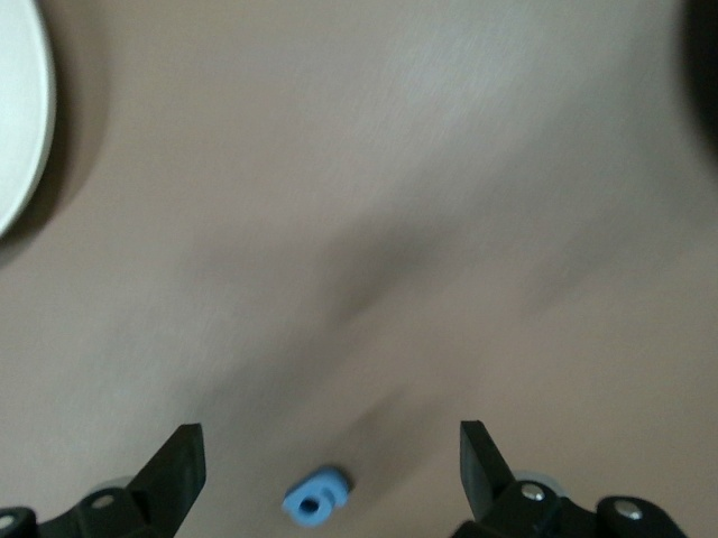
- For this image, is the spot at pixel (169, 322) less than 100 mm away from the camera?
a. No
b. Yes
- a. No
- closer to camera: the spot at pixel (237, 34) or the spot at pixel (502, 430)?
a. the spot at pixel (502, 430)
b. the spot at pixel (237, 34)
- b. the spot at pixel (237, 34)
- Estimate how far from the lens the spot at pixel (342, 189) is.
a. 396 mm
b. 115 mm
c. 214 mm
d. 62 mm
- c. 214 mm
- Say the depth of the spot at pixel (310, 141).
a. 383 mm
b. 115 mm
c. 210 mm
- c. 210 mm
- How far away from the viewer does the spot at pixel (666, 67) sit?
a. 202 mm
b. 381 mm
c. 718 mm
- a. 202 mm
- What's the distance to the spot at pixel (68, 240) from the camera position?
a. 777 mm
b. 219 mm
c. 413 mm
- b. 219 mm
